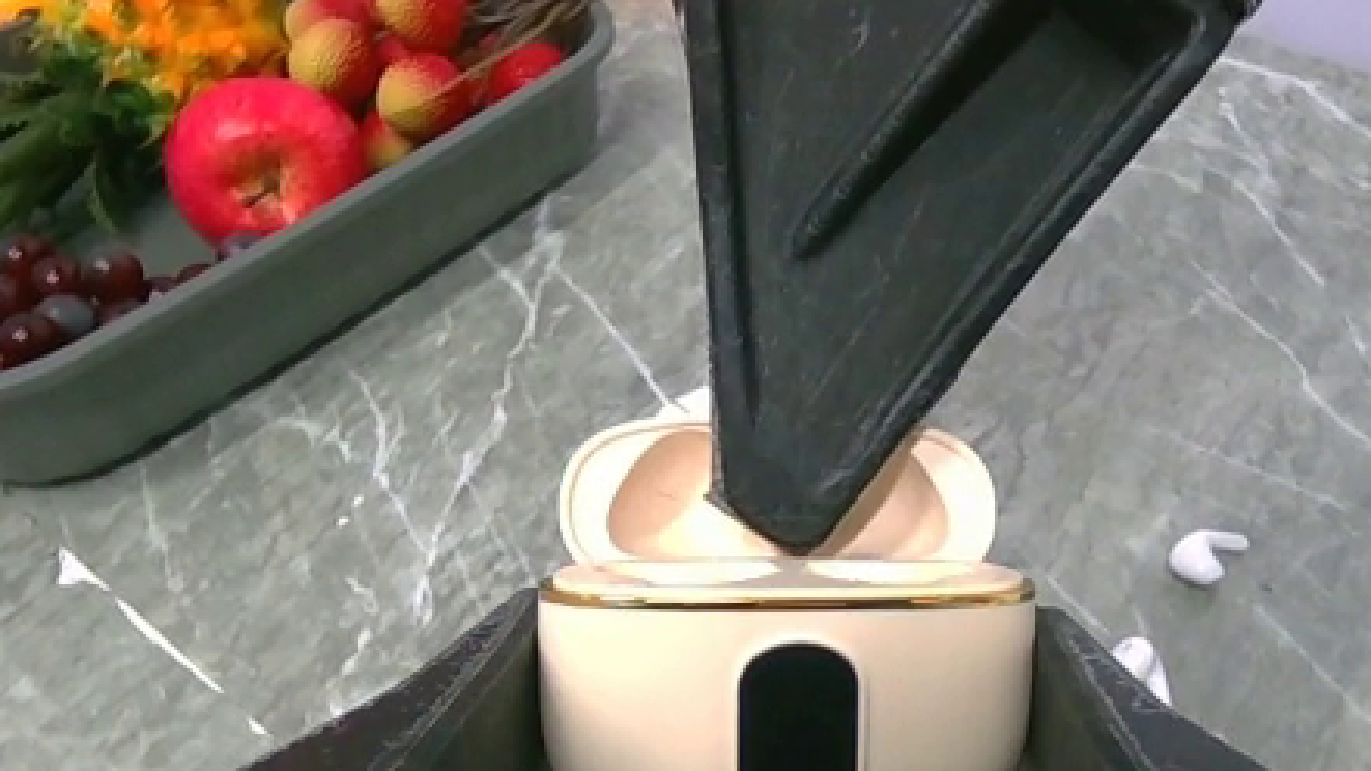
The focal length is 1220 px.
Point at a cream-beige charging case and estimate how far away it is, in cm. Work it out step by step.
Location: (750, 704)
Edges: (538, 632), (1032, 655)
Span in the image = √((1032 − 538)² + (655 − 632)²) = 495 px
Actual span ≈ 5.2 cm
Distance from the camera = focal length × actual span / span in the image = 1220 × 5.2 / 495 = 12.8 cm
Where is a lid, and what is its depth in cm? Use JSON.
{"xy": [641, 477], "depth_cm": 14.5}
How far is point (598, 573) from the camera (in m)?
0.127
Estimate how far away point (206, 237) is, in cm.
49.8
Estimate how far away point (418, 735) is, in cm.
9.7
